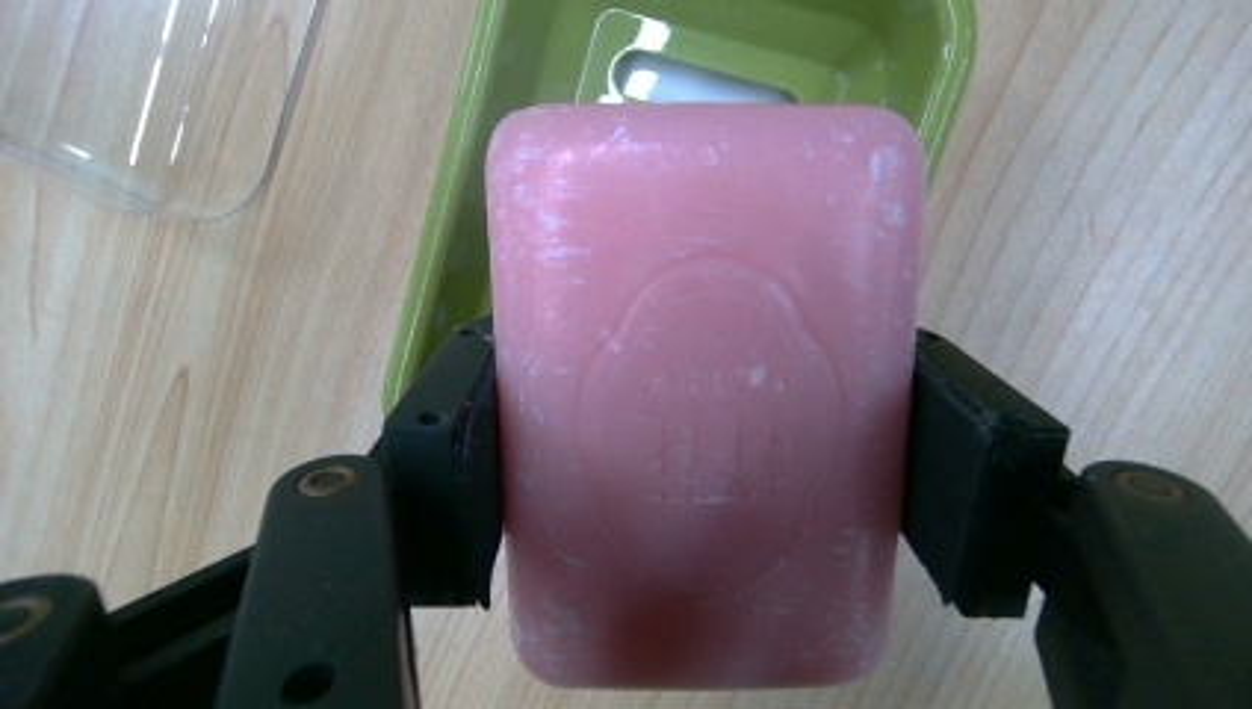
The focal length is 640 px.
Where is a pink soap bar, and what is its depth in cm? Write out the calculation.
Position in the image: (707, 228)
Edges: (500, 397), (907, 397)
Size in the image = 907 − 500 = 407 px
Real size ≈ 4.5 cm
Distance from the camera = focal length × real size / size in the image = 640 × 4.5 / 407 = 7.1 cm
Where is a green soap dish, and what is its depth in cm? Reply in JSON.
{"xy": [872, 51], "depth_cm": 12.8}
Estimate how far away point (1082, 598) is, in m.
0.060
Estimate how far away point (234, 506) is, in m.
0.183
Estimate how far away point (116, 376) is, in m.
0.184
